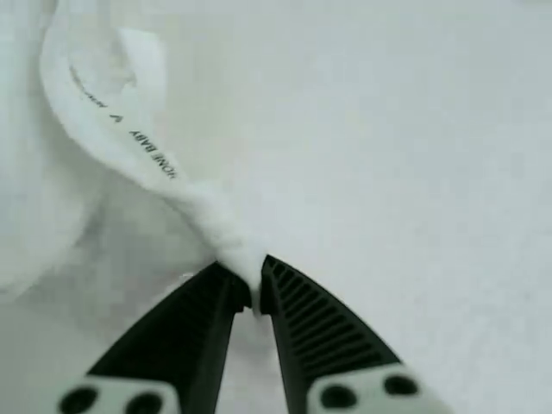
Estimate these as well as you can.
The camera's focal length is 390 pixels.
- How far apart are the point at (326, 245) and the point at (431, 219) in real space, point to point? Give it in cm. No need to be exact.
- Roughly 5 cm in a straight line.
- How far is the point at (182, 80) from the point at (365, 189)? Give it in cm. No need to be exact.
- ~10 cm
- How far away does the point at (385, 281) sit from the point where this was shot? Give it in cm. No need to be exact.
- About 19 cm from the camera.
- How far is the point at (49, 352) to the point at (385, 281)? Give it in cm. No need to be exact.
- It's about 17 cm.
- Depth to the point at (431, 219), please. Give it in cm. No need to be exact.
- Depth: 19 cm.
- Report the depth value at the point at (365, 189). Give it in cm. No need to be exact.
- It's 19 cm away.
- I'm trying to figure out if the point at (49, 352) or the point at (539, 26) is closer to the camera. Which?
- That's the point at (539, 26).
